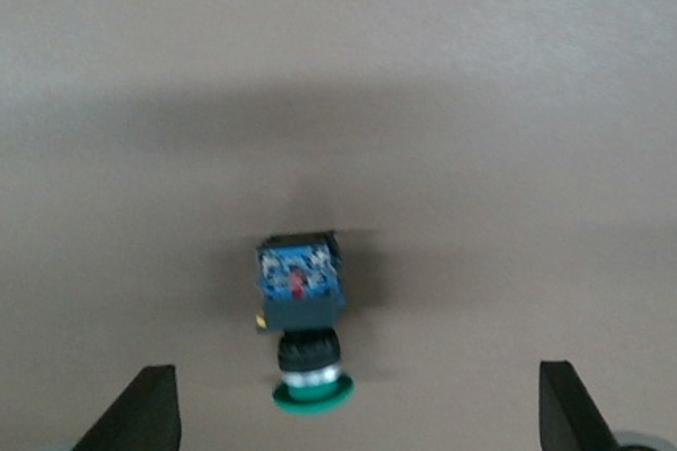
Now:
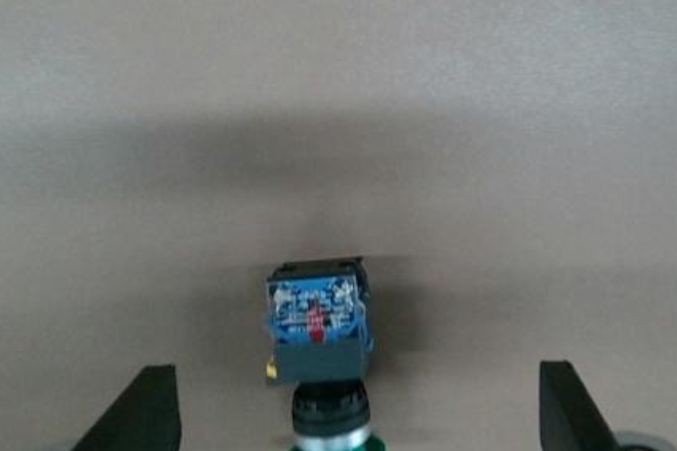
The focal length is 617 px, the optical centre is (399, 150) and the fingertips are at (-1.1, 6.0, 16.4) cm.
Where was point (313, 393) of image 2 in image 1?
[294, 338]
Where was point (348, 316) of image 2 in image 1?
[323, 279]
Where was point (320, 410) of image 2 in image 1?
[300, 352]
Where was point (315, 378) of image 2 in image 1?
[296, 327]
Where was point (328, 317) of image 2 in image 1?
[306, 279]
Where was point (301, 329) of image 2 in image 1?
[284, 289]
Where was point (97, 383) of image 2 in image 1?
[96, 326]
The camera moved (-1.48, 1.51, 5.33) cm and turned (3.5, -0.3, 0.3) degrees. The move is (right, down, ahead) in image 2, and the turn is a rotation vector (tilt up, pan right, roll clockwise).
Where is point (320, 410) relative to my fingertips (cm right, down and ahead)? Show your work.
Match in image 1: (300, 352)
Lens distortion: small
Corrected for the turn = (300, 352) rotated by (-3.5, 0.3, -0.3) degrees = (302, 395)
Shift in x = 302 - 320 = -18 px
Pixels from centre = 302 - 399 = -97 px
Depth = (focal length * move right - pixels from centre * move ahead) / shift = (617 * (-1.48) - (-97) * 5.33) / (-18) = (-913.16 - (-517.01)) / (-18) = -396.15 / (-18) = 22.0 cm
Right of the camera = (x - centre x) * depth / focal length = (320 - 399) * 22.0 / 617 = -2.8 cm
Down from the camera = (y - centre y) * depth / focal length = (410 - 150) * 22.0 / 617 = 9.3 cm
From the fingertips = (right, down, depth) - fingertips = (-2.8, 9.3, 22.0) - (-1.1, 6.0, 16.4) = (-1.7, 3.3, 5.6) cm
Is that point where the fingertips would close? no
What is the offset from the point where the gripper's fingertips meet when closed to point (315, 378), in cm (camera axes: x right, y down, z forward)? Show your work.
Match in image 1: (296, 327)
Lens distortion: small
Corrected for the turn = (296, 327) rotated by (-3.5, 0.3, -0.3) degrees = (298, 369)
Shift in x = 298 - 315 = -17 px
Pixels from centre = 298 - 399 = -101 px
Depth = (focal length * move right - pixels from centre * move ahead) / shift = (617 * (-1.48) - (-101) * 5.33) / (-17) = (-913.16 - (-538.33)) / (-17) = -374.83 / (-17) = 22.0 cm
Right of the camera = (x - centre x) * depth / focal length = (315 - 399) * 22.0 / 617 = -3.0 cm
Down from the camera = (y - centre y) * depth / focal length = (378 - 150) * 22.0 / 617 = 8.1 cm
From the fingertips = (right, down, depth) - fingertips = (-3.0, 8.1, 22.0) - (-1.1, 6.0, 16.4) = (-1.9, 2.1, 5.6) cm
Is that point where the fingertips would close? no
